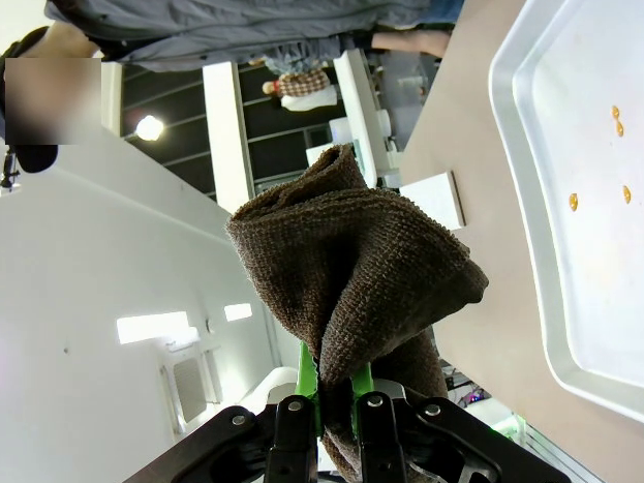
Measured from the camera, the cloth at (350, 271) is 0.4ft away.
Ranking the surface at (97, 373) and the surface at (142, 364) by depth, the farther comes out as the surface at (142, 364).
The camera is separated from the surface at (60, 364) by 5.2ft.
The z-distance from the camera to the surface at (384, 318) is 0.4ft.
